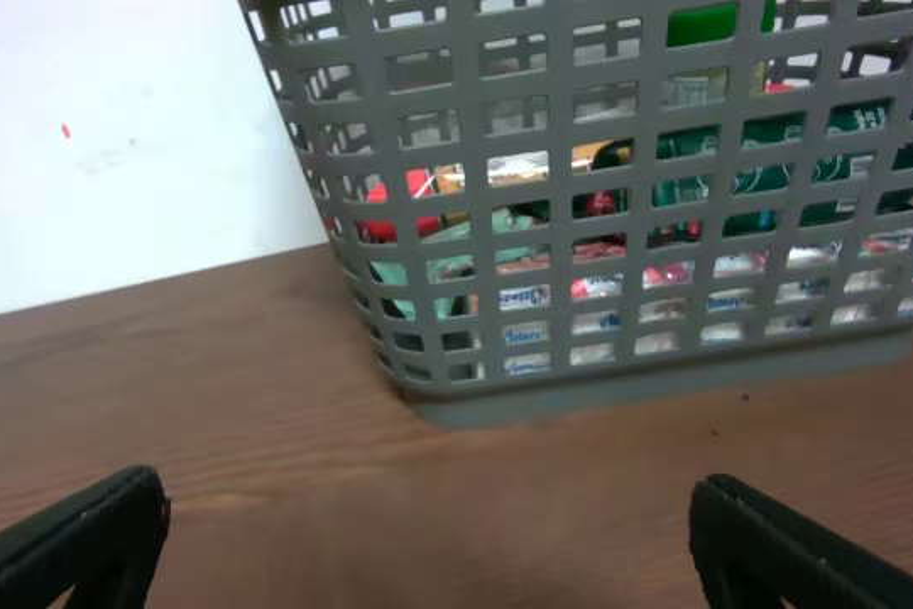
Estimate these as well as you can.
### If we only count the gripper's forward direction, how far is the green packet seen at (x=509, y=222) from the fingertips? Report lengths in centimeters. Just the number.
17.4

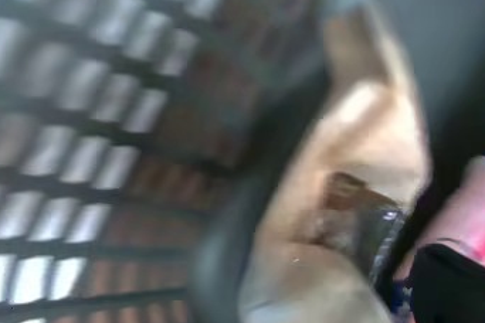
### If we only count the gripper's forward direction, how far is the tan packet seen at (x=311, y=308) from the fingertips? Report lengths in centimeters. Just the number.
7.5

